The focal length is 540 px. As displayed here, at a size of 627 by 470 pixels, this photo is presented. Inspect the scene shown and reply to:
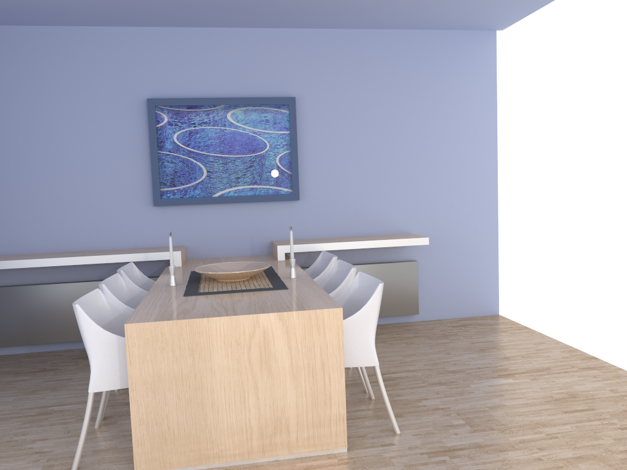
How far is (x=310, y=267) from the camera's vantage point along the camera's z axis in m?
4.37

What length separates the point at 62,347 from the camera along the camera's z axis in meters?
4.64

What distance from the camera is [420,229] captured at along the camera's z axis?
5092 mm

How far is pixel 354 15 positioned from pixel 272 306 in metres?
2.86

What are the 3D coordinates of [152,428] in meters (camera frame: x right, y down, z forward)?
(-0.74, 0.89, 2.49)

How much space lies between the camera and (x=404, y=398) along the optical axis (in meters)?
3.30

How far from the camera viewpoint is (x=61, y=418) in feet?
10.5

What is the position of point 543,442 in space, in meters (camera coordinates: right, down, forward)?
(1.14, 1.02, 2.68)

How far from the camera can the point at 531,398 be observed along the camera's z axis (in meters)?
3.22

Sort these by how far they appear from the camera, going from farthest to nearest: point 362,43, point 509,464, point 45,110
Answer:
point 362,43
point 45,110
point 509,464

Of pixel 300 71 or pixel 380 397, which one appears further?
pixel 300 71

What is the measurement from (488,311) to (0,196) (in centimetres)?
447

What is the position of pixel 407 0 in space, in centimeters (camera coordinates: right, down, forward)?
(72, -179, 416)

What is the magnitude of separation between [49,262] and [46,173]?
84 cm

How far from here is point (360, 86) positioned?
4892 millimetres

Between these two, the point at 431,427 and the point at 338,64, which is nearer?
the point at 431,427

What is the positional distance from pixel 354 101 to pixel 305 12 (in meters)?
0.91

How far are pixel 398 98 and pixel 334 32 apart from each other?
829 millimetres

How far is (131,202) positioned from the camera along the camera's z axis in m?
4.64

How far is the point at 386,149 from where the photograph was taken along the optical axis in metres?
4.98

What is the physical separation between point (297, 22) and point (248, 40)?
456mm

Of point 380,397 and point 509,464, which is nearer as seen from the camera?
point 509,464

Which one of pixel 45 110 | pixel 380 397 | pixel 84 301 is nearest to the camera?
pixel 84 301
